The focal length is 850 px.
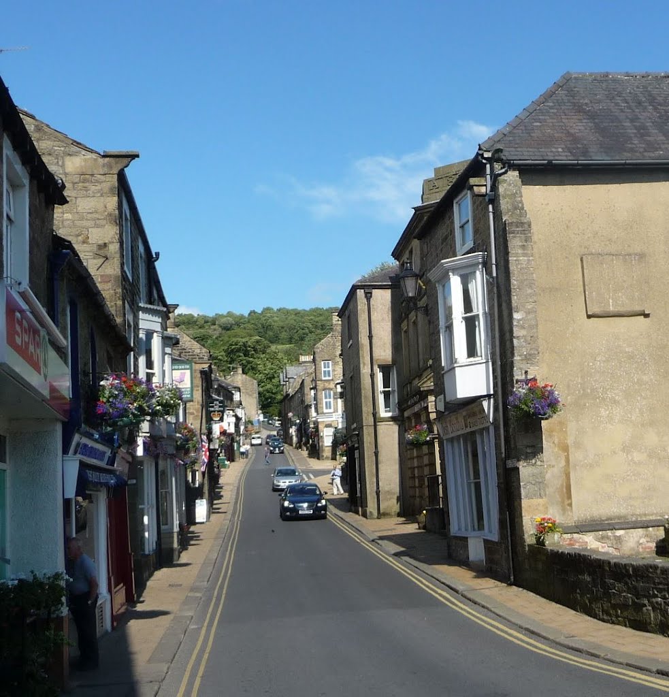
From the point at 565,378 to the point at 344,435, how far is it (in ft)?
106

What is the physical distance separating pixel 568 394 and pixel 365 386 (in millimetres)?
18834

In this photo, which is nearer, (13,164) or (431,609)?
(13,164)

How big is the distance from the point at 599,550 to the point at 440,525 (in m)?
13.1

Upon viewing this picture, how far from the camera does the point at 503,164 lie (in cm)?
1688

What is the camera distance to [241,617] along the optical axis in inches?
581

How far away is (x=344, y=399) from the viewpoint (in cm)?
4469

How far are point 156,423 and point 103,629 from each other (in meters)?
8.20

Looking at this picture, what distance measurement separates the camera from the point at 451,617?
13562mm

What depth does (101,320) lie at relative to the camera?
15688 millimetres

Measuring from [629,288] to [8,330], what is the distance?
42.4ft

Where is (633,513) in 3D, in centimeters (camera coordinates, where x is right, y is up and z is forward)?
(572, -316, 1630)

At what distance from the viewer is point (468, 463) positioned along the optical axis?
66.1 ft

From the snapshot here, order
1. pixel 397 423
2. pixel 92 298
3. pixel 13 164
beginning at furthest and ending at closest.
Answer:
pixel 397 423, pixel 92 298, pixel 13 164

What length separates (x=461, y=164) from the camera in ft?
96.4

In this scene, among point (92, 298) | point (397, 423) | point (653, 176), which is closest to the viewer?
point (92, 298)

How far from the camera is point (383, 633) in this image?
12422 millimetres

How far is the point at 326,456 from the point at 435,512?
4730 centimetres

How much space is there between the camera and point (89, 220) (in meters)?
19.0

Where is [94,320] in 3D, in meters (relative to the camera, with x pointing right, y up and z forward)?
(-4.27, 0.49, 15.11)

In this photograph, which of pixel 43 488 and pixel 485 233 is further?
pixel 485 233

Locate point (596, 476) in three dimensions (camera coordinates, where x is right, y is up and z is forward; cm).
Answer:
(504, -247, 1636)

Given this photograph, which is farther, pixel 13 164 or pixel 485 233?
pixel 485 233
